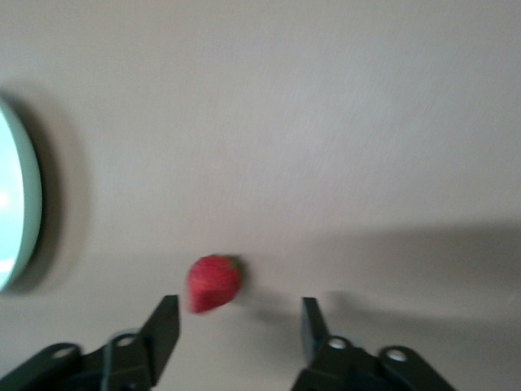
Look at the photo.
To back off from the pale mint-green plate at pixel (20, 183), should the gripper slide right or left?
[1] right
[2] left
1
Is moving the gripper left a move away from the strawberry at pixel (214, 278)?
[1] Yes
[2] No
2
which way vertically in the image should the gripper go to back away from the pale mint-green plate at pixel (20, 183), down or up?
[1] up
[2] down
2
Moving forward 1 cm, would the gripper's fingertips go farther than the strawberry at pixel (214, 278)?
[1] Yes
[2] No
2
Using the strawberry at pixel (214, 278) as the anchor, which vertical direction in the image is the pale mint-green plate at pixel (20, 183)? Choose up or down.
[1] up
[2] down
1
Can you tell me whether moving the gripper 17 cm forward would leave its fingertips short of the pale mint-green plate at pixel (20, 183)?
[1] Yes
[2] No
2
